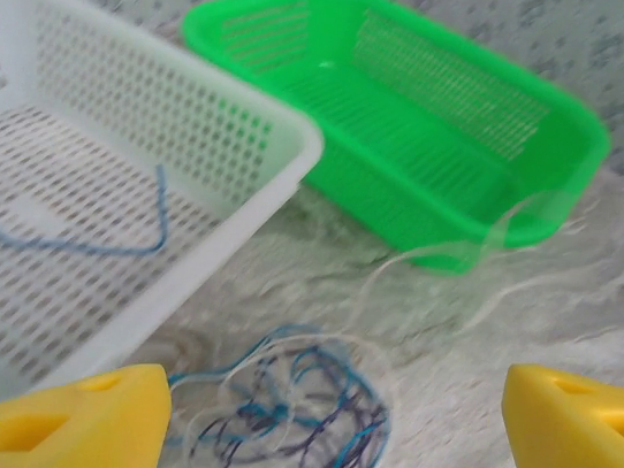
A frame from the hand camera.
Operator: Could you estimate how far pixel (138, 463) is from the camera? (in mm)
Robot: roughly 84 millimetres
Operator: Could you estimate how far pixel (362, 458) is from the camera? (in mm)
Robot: roughly 281 millimetres
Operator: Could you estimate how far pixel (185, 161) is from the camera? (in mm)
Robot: roughly 385 millimetres
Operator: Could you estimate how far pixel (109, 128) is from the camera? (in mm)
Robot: roughly 412 millimetres
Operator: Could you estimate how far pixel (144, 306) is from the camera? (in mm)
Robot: roughly 208 millimetres
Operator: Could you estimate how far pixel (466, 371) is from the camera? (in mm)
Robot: roughly 333 millimetres
